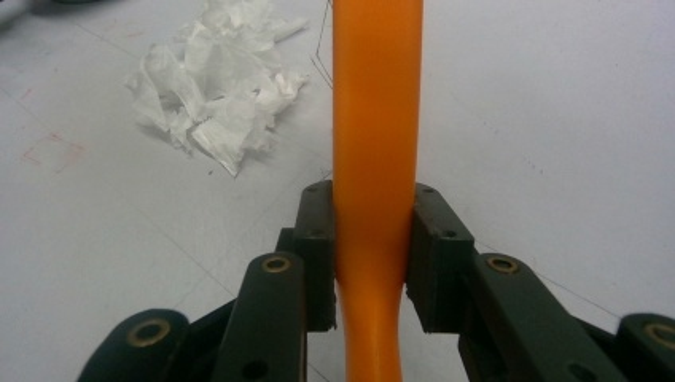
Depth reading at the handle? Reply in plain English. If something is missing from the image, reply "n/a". About 8.6 cm from the camera.
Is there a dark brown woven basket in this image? no
